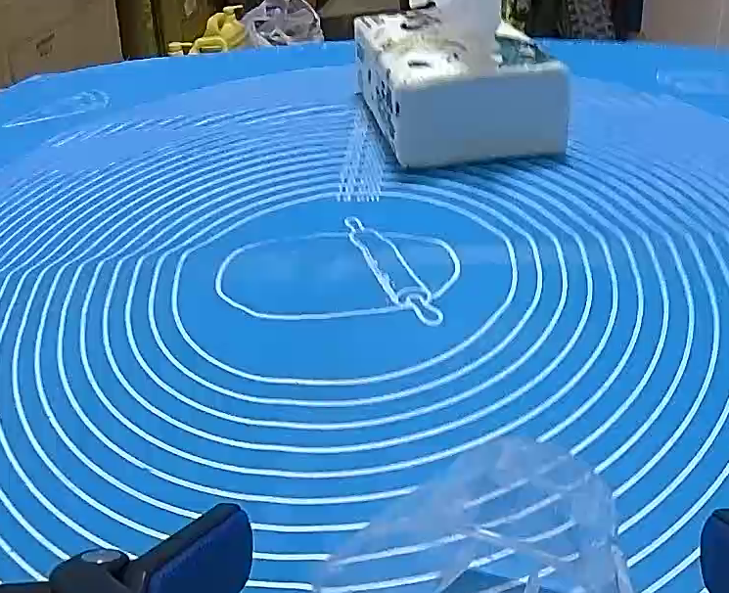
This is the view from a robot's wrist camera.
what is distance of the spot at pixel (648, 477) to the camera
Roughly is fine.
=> Approximately 19 cm
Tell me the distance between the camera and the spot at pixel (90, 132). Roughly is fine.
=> Approximately 45 cm
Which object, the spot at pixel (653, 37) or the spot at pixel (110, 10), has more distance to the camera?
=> The spot at pixel (653, 37)
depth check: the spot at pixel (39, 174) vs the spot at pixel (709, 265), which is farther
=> The spot at pixel (39, 174)
